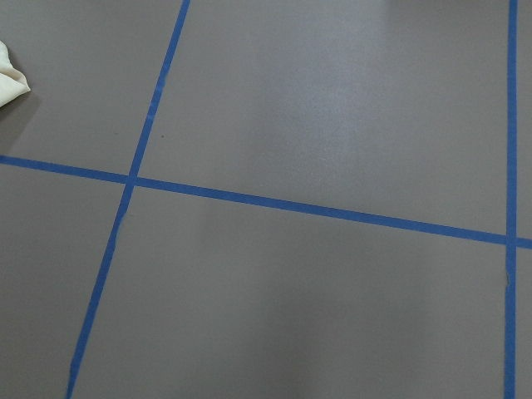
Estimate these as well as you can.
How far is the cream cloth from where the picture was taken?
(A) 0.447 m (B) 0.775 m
A
